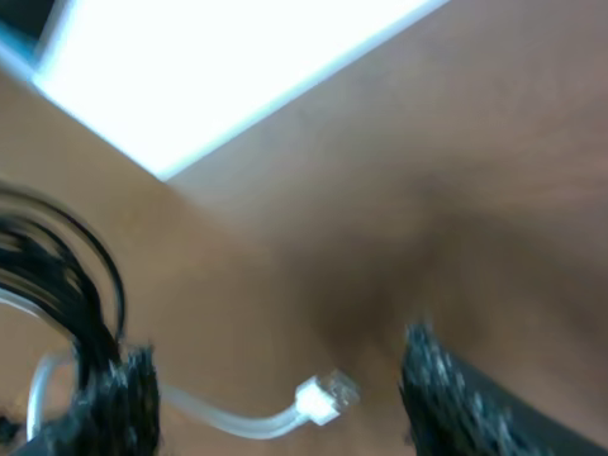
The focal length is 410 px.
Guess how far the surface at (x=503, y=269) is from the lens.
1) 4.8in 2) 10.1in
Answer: 2
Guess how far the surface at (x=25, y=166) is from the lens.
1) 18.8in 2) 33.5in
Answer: 2
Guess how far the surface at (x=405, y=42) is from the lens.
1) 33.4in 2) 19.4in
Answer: 2
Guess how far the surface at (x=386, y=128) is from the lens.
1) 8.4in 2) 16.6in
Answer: 2
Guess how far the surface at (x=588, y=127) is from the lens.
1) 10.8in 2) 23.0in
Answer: 1
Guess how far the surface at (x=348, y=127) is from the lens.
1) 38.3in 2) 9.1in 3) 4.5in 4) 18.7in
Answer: 4
